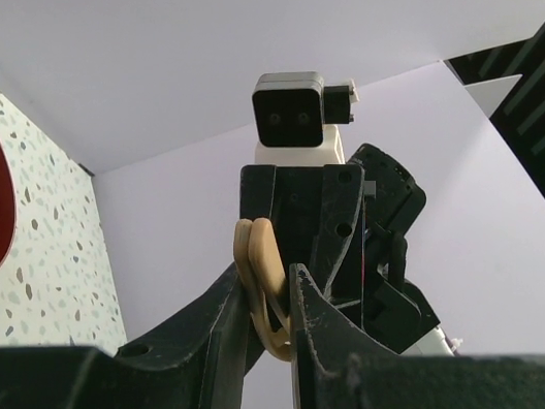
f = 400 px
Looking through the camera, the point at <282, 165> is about 25.8 cm away.
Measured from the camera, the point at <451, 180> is 90.0 cm away.
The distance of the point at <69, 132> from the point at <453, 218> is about 81.4 cm.
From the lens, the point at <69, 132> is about 79.7 cm away.
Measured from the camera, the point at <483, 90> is 115.4 cm away.
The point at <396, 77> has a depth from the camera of 101.6 cm.
